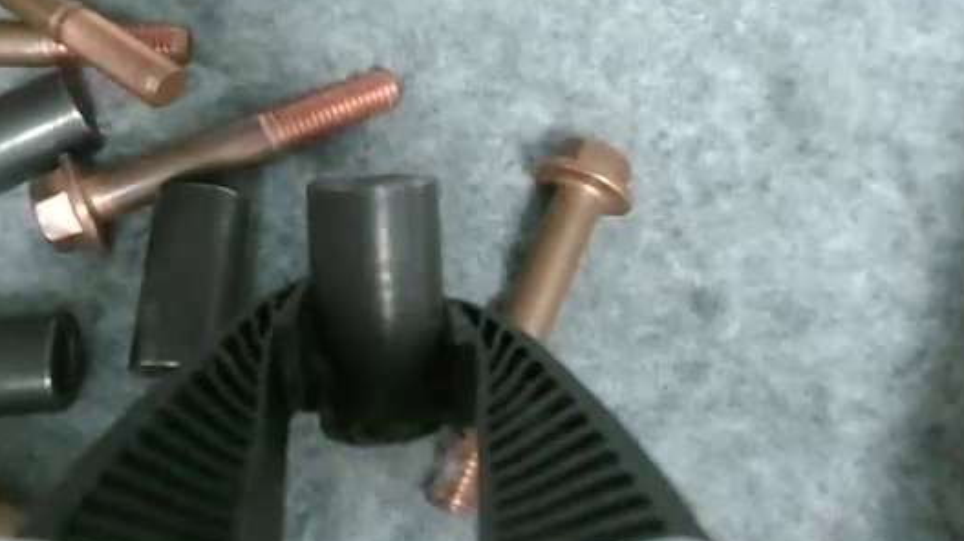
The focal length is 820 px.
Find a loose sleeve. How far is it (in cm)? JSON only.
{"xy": [189, 275], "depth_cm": 14.6}
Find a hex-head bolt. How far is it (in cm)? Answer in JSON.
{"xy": [213, 147], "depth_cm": 16.1}
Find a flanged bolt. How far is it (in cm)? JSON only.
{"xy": [555, 243], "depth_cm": 15.6}
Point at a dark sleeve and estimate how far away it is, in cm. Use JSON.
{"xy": [372, 254], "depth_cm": 11.7}
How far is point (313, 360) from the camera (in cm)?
11.9
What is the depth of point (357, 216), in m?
0.12
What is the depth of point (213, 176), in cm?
16.4
